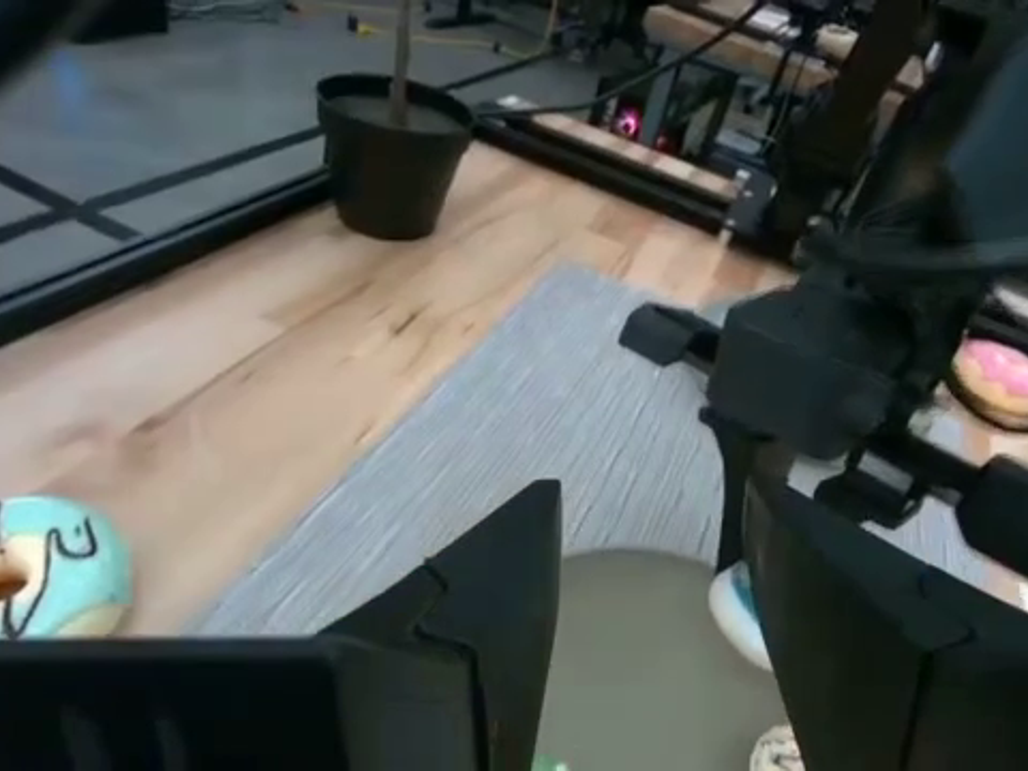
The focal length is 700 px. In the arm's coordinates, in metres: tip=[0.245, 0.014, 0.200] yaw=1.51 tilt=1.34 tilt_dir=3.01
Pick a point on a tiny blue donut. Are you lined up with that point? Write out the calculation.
Tiny blue donut: at (18, 560)
Spot straight below the gripper: below the image
Offset right in the image ≈ -0.186 m
Offset up in the image ≈ 0.102 m
Image right, in the arm's axes = (cos(yaw), sin(yaw)) = (cos(1.51), sin(1.51)) = (0.061, 0.998)
Image up, in the arm's axes = (-sin(yaw), cos(yaw)) = (-0.998, 0.061)
Move = offset right · image right + offset up · image up = -0.186 · (0.061, 0.998) + 0.102 · (-0.998, 0.061) = (-0.113, -0.179) m
Goal = tip + move = (0.245, 0.014) + (-0.113, -0.179) = (0.132, -0.165) m
Length of the move = √((-0.113)² + (-0.179)²) = 0.212 m
Lined up (within 0.02 m)? 0.212 ≥ 0.02, so no
